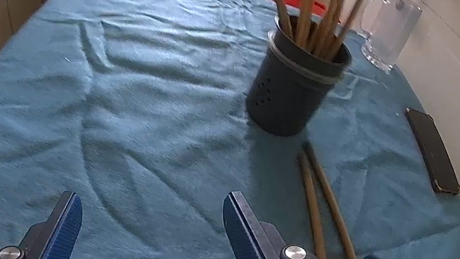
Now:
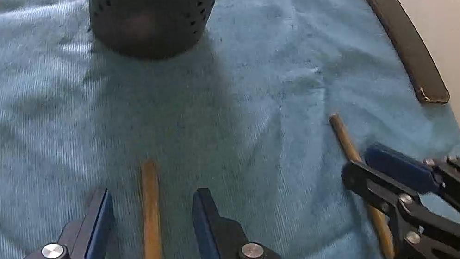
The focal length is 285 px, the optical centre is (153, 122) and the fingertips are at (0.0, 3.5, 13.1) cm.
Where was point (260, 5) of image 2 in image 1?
[336, 116]
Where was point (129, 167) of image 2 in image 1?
[267, 189]
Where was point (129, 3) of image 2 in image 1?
[279, 103]
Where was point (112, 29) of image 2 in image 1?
[264, 114]
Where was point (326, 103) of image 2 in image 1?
[367, 178]
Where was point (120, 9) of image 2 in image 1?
[272, 104]
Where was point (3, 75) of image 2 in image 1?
[196, 122]
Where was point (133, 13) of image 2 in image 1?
[278, 108]
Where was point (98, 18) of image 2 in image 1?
[258, 106]
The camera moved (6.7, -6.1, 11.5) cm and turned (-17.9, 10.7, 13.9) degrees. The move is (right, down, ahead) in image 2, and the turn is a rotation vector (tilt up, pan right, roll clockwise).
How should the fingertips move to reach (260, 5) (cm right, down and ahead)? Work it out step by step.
In image 1: (336, 116)
Lens distortion: too large to triangulate
Estimated depth ≈ 20.2 cm
Right of the camera ≈ 8.5 cm
Down from the camera ≈ -9.4 cm
Offset = (right, down, depth) − fingertips = (8.5, -9.4, 20.2) − (0.0, 3.5, 13.1) = (8.5, -12.9, 7.1) cm
Between the fingers? no
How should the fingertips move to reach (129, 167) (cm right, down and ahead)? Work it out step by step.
In image 1: (267, 189)
Lens distortion: noticeable, but triangulation still works here
Corrected for the turn = (267, 189) rotated by (17.9, -10.7, -13.9) degrees = (210, 77)
Shift in y = 77 − 167 = -90 px
Pixels from centre = 77 − 122 = -45 px
Depth = (focal length × move down − pixels from centre × move ahead) ÷ shift = (285 × (-6.1) − (-45) × 11.5) ÷ (-90) = (-1738.5 − (-517.5)) ÷ (-90) = -1221 ÷ (-90) = 13.6 cm
Right of the camera = (x − centre x) × depth ÷ focal length = (129 − 153) × 13.6 ÷ 285 = -1.1 cm
Down from the camera = (y − centre y) × depth ÷ focal length = (167 − 122) × 13.6 ÷ 285 = 2.1 cm
Offset = (right, down, depth) − fingertips = (-1.1, 2.1, 13.6) − (0.0, 3.5, 13.1) = (-1.1, -1.4, 0.5) cm
Between the fingers? maybe
